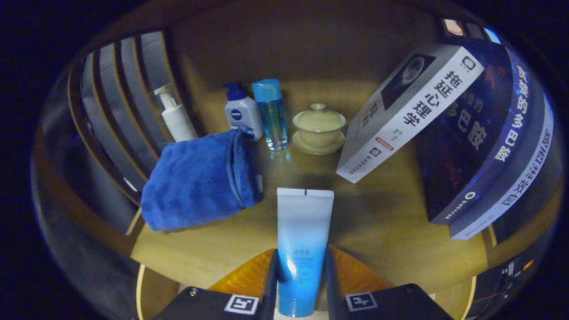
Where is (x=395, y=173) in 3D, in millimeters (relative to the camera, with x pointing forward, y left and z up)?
(236, -165, -18)

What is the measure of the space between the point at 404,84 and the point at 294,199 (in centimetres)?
18.8

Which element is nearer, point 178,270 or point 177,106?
point 178,270

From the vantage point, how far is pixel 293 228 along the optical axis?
0.390ft

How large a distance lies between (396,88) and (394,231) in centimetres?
20.0

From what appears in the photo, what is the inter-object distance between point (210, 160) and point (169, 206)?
0.083 meters

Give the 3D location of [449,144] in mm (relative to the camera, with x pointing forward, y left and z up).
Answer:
(148, -192, 29)

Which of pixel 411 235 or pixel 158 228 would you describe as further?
pixel 158 228

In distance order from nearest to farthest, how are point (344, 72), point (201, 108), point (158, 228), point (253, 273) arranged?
point (253, 273), point (158, 228), point (344, 72), point (201, 108)

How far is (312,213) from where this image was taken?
4.67 inches

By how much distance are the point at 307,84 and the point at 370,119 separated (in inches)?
5.57

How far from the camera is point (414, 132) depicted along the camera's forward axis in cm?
14.5

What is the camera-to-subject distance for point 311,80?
0.940ft

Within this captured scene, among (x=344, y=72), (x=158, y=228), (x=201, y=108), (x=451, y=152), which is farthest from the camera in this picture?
(x=201, y=108)

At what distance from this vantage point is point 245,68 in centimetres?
28.2

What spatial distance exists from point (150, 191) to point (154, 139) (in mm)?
134

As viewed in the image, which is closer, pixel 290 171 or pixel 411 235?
pixel 411 235

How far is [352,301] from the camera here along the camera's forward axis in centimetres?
5.0

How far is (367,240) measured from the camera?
0.544 ft

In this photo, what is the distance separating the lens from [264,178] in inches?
10.42

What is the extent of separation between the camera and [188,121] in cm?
30.2

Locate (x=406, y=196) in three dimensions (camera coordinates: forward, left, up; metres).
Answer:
(0.199, -0.163, -0.053)

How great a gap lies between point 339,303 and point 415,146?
0.329 meters
